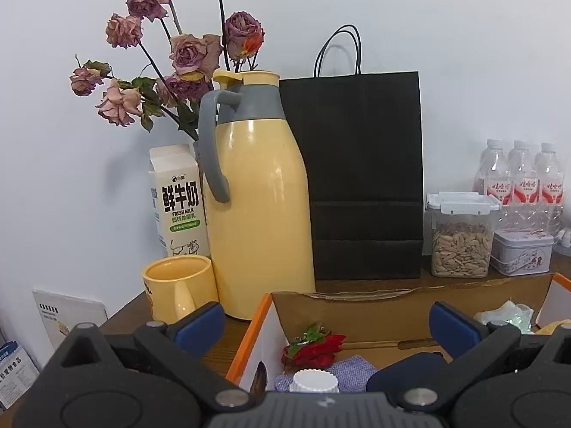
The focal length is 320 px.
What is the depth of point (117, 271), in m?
0.712
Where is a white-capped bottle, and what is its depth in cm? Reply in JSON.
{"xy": [522, 167], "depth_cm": 54.2}
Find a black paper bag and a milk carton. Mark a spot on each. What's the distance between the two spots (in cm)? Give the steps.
Black paper bag: pixel (354, 126), depth ≈ 48.0 cm
Milk carton: pixel (177, 196), depth ≈ 46.0 cm
Gap in the image plane ≈ 29.4 cm
Depth gap = 48.0 - 46.0 = 2.0 cm
Distance = √(gap in the image plane² + depth gap²) = √(29.4² + 2.0²) = 29.5 cm
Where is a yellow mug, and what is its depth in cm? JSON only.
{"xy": [179, 283], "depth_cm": 33.8}
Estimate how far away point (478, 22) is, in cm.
50.2
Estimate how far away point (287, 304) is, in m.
0.321
